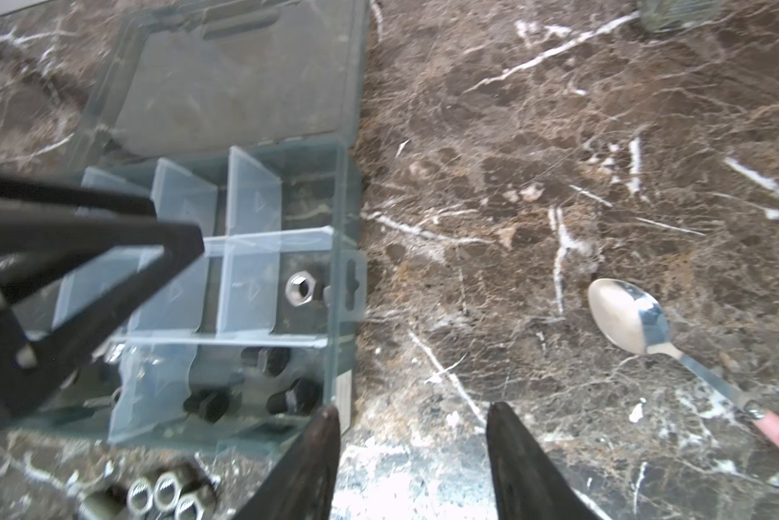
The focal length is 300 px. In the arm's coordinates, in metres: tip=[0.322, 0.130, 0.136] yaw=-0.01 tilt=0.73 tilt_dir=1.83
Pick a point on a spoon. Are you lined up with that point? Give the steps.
Spoon: pixel (628, 313)
Where the gripper would land, going straight down: (453, 367)
Offset right in the picture ~ 0.109 m
Offset up in the picture ~ 0.034 m
Picture right, in the arm's axes = (cos(yaw), sin(yaw)) = (cos(-0.01), sin(-0.01)) = (1.000, -0.010)
Picture up, in the arm's axes = (-sin(yaw), cos(yaw)) = (0.010, 1.000)
Move = offset right * picture right + offset up * picture up = 0.109 * (1.000, -0.010) + 0.034 * (0.010, 1.000) = (0.109, 0.033) m
Goal = tip + move = (0.322, 0.130) + (0.109, 0.033) = (0.431, 0.163) m
Distance to move = sqrt(0.109**2 + 0.033**2) = 0.114 m
Lined up (within 0.02 m)? 0.114 >= 0.02, so no
